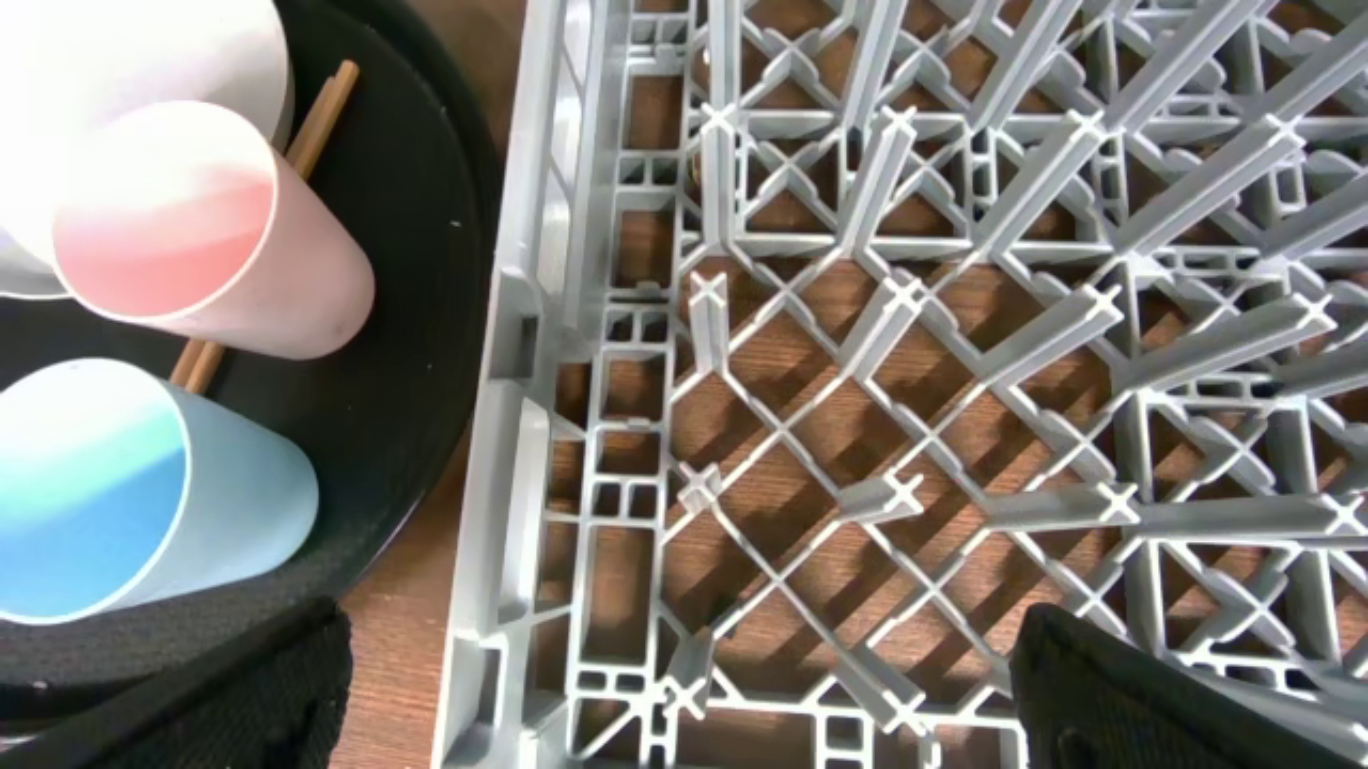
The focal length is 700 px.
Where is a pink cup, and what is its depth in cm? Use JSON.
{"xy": [206, 248], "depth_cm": 26.8}
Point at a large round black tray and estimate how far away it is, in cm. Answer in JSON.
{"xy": [372, 404], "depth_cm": 29.4}
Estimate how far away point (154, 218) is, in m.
0.248
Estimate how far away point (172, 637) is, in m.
0.276
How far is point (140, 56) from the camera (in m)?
0.345
